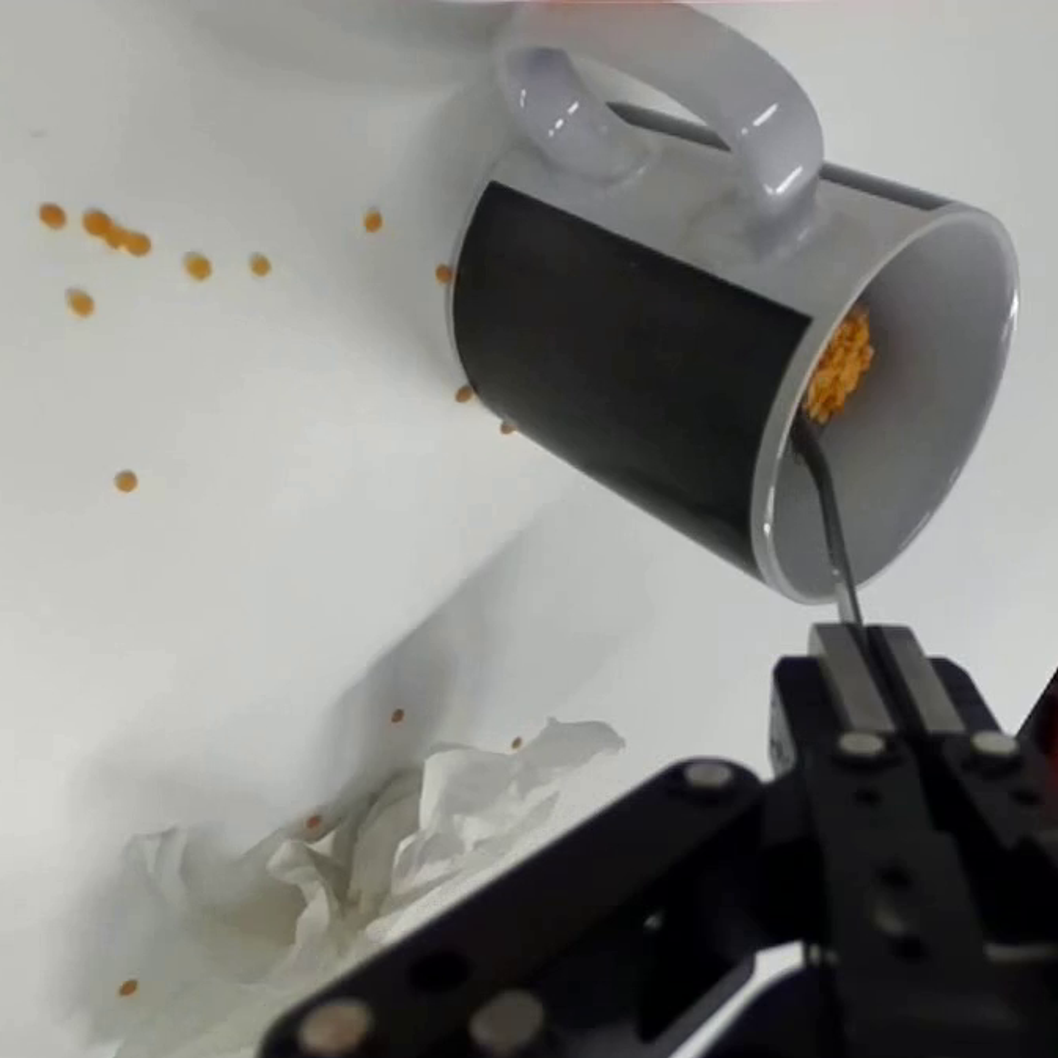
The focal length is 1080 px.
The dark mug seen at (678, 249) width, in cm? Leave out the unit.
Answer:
12.8
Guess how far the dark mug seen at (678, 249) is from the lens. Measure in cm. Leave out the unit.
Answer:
20.7
